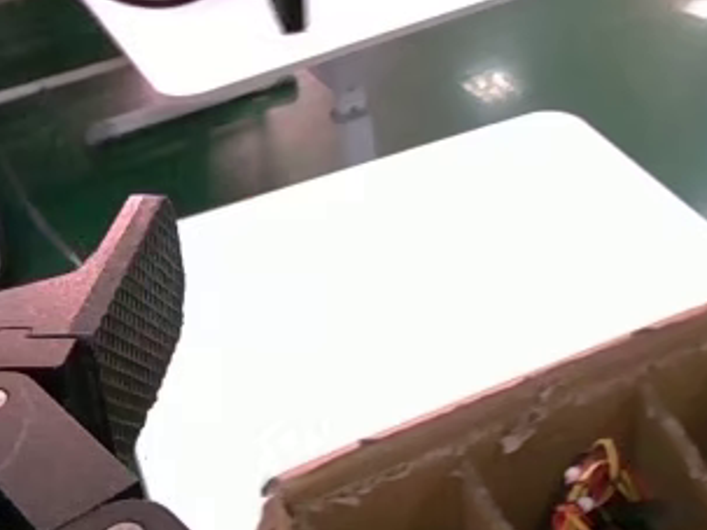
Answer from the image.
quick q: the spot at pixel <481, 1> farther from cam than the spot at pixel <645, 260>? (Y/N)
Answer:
Y
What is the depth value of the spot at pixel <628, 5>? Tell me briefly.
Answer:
Somewhere near 2.88 metres.
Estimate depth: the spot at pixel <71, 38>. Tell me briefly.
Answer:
Around 3.06 metres.
